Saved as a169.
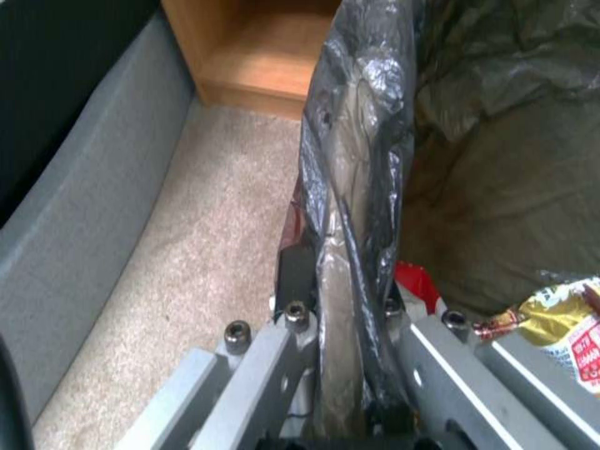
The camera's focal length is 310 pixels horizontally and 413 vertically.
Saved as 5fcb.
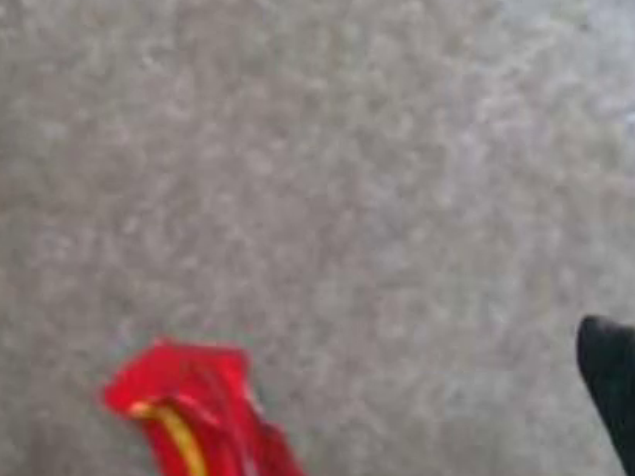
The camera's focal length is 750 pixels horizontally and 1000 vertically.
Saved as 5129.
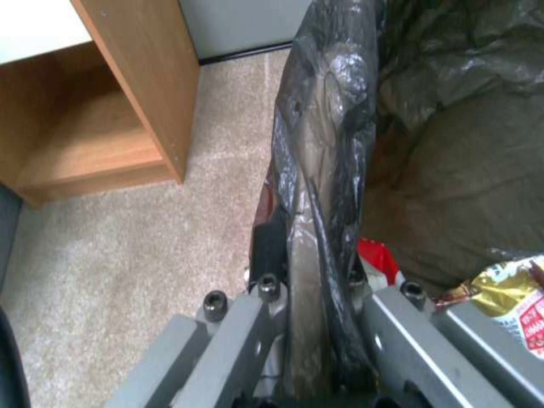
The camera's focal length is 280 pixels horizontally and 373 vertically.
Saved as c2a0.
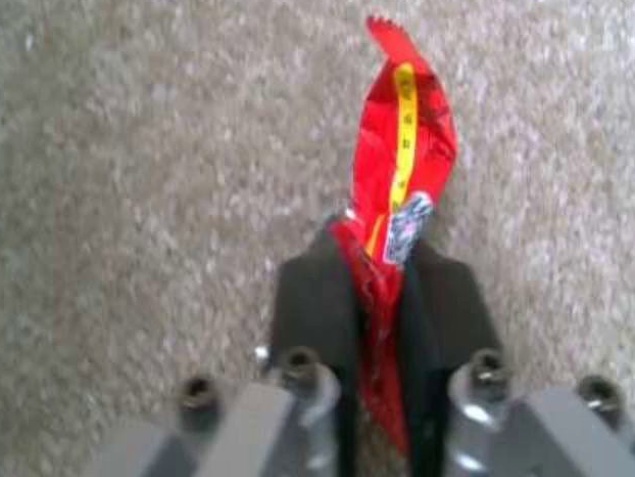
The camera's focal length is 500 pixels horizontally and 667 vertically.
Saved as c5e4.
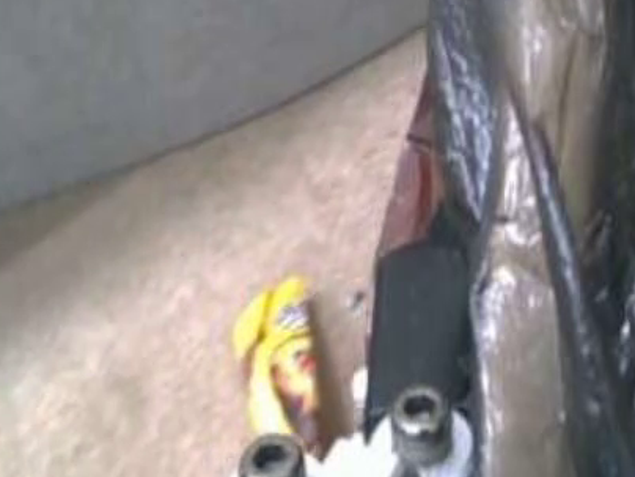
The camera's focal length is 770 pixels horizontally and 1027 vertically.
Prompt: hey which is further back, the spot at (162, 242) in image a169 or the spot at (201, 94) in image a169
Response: The spot at (201, 94) in image a169 is further away.

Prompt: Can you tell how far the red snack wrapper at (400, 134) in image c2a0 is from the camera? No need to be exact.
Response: It's 11 cm away.

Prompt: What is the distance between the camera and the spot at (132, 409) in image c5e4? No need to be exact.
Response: The depth is 58 cm.

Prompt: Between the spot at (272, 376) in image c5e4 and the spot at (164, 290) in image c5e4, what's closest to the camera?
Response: The spot at (272, 376) in image c5e4 is nearer.

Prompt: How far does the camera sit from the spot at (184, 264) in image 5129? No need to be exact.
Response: That's 55 cm.

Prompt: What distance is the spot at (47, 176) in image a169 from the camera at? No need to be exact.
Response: Roughly 47 cm from the viewpoint.

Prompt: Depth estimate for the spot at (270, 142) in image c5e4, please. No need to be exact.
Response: The camera is 64 cm from the spot at (270, 142) in image c5e4.

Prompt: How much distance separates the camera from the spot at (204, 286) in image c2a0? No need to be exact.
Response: 12 cm or so.

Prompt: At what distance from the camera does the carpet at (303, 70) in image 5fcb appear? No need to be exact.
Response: Roughly 22 cm from the viewpoint.

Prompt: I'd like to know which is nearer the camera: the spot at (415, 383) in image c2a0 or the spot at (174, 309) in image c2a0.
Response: That's the spot at (415, 383) in image c2a0.

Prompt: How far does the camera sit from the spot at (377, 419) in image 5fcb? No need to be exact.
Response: I'd estimate 20 cm.

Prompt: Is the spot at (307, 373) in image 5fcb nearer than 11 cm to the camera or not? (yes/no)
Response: No

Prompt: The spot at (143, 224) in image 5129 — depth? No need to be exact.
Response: Estimated at 61 cm.

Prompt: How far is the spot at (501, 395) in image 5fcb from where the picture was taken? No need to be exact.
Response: About 22 cm from the camera.

